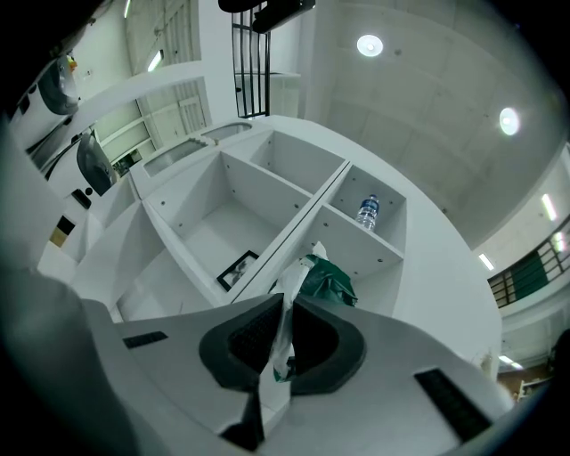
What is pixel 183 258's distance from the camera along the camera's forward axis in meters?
0.219

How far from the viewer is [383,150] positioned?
2.436m

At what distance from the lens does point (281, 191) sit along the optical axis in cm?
39.0

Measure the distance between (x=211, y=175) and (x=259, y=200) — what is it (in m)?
0.214

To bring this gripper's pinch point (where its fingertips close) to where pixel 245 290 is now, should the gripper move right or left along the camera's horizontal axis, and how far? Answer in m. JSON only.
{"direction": "left", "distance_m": 0.062}

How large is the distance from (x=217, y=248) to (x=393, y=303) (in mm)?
560

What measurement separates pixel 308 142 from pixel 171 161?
0.557 m

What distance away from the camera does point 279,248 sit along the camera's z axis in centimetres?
25.8

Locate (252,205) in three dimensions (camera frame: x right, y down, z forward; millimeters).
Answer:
(-146, -92, 556)

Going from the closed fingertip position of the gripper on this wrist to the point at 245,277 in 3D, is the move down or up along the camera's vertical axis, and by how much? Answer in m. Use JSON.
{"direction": "down", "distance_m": 0.034}

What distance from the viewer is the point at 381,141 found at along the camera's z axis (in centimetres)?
233.3

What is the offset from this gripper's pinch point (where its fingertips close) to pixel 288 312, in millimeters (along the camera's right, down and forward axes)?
(8, 14, -11)

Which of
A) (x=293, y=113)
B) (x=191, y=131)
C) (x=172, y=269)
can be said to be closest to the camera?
(x=172, y=269)

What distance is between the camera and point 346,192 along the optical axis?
0.567m

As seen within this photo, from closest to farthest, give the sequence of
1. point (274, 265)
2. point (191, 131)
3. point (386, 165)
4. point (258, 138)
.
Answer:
point (274, 265) < point (258, 138) < point (386, 165) < point (191, 131)

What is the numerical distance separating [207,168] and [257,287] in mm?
452

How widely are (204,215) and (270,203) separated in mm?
314

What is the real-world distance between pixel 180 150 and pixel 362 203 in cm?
73.5

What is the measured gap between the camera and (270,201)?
18.24 inches

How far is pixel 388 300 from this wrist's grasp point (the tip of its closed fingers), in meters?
0.289

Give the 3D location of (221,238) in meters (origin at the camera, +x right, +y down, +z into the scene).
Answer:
(-0.261, 0.045, 0.503)

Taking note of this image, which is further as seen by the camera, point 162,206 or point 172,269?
point 172,269

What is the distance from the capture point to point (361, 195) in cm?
53.3

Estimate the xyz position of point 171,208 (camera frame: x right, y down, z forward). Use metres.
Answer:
(-0.403, -0.063, 0.384)

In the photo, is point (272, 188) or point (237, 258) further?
point (237, 258)

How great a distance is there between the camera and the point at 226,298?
0.641ft

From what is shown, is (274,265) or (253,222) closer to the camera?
(274,265)
